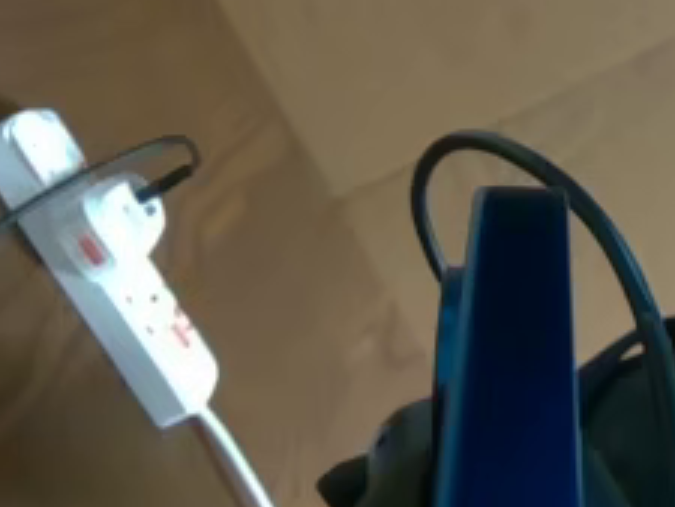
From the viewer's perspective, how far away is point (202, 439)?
670mm

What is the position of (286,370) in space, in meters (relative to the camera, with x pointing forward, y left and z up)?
(0.795, 0.036, -0.089)

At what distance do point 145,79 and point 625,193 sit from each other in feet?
1.472

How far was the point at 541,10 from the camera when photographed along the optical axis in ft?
2.858

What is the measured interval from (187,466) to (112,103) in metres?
0.269

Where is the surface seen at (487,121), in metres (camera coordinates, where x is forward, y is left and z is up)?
(0.927, -0.146, 0.128)

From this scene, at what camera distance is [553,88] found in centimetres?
89.5

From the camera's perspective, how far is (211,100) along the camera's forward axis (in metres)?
0.878

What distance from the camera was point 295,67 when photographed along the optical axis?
3.166ft

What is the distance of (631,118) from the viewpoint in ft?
2.897

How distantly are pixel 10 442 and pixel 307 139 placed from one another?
518mm

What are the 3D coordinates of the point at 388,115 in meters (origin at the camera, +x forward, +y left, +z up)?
(0.953, -0.052, 0.136)

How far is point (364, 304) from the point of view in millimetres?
982

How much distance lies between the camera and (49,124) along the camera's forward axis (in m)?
0.613

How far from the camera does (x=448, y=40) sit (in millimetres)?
909
